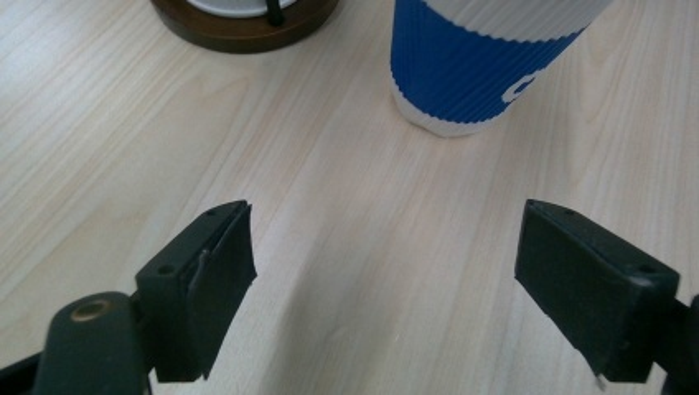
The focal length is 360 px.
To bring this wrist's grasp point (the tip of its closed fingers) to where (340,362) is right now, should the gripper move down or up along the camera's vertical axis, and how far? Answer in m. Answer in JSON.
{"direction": "down", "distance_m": 0.055}

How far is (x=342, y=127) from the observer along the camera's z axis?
17.3 centimetres

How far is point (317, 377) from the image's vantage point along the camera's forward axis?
0.13m

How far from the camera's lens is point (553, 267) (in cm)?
7.4

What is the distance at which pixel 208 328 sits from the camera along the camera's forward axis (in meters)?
0.07

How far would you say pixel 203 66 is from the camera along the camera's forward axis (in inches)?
7.19

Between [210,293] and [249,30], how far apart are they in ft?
0.50

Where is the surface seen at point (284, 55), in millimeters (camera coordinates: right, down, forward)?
(-35, -75, 188)

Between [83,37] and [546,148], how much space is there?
9.60 inches

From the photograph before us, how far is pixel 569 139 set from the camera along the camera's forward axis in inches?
6.99

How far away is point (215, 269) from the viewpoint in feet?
0.24

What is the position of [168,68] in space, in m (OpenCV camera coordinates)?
(-0.092, -0.066, 0.181)

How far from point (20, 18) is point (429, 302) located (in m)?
0.25

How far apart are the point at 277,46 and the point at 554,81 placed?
5.88 inches

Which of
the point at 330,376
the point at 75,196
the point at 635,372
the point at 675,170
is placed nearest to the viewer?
the point at 635,372

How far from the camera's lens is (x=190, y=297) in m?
0.07

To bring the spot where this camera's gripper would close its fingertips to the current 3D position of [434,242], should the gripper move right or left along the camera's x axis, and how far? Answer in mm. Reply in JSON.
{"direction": "right", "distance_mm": 26}

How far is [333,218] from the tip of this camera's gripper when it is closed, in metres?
0.04

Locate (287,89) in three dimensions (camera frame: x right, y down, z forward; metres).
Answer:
(-0.032, -0.054, 0.180)

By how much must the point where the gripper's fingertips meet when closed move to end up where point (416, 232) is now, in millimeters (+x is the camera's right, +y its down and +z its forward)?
(19, 8, 41)

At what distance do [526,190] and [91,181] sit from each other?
0.642 ft

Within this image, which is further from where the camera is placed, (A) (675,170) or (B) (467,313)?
(A) (675,170)

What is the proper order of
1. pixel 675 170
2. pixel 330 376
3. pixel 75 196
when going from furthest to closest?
pixel 675 170, pixel 75 196, pixel 330 376

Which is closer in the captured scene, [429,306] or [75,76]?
[429,306]

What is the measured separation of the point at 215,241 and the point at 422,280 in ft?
0.31

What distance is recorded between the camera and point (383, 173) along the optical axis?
0.17 m

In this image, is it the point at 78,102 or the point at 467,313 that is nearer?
the point at 467,313
